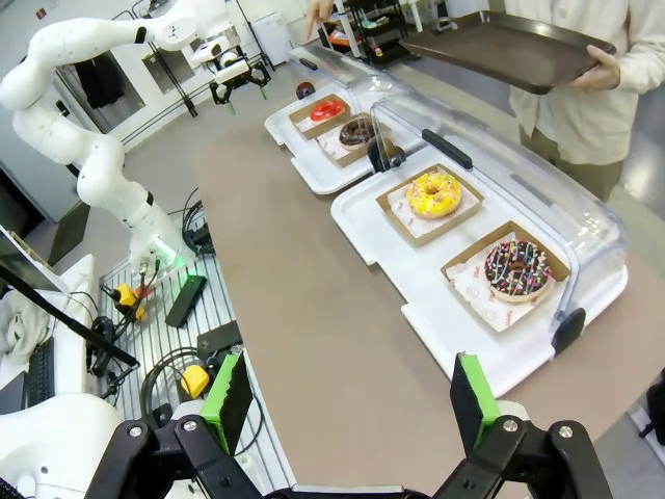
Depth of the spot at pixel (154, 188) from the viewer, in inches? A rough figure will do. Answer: 117 inches
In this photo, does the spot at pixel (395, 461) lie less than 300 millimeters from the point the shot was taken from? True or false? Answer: false
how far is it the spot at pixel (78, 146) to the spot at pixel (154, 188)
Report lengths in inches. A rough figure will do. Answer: 96 inches
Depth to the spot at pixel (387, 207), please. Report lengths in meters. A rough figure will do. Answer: 0.66 meters
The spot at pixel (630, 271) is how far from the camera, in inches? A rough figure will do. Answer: 17 inches
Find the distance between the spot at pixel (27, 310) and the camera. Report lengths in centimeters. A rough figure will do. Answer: 95 centimeters
